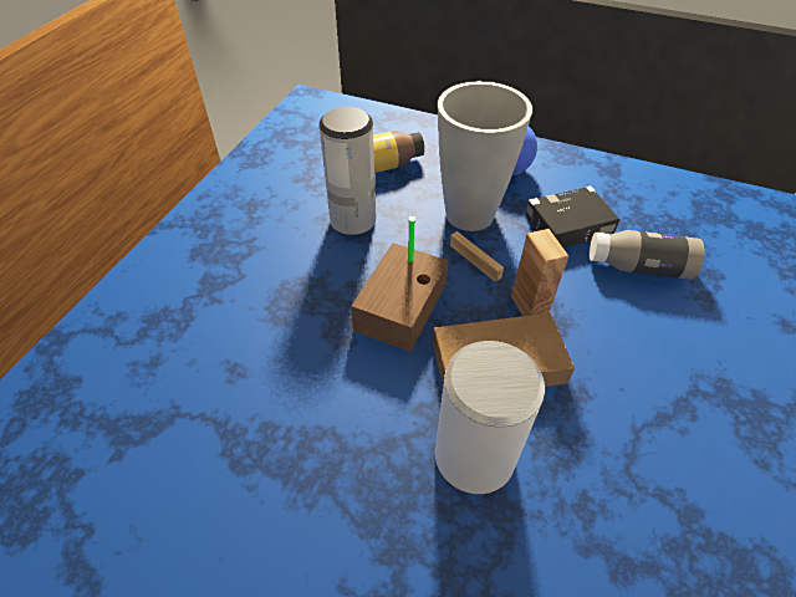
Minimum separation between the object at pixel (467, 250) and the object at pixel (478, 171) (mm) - 19 millimetres
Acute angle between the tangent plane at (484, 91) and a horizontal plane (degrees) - 87°
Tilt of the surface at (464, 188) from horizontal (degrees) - 82°
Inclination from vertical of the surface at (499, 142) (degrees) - 3°
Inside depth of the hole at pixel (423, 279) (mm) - 9 millimetres
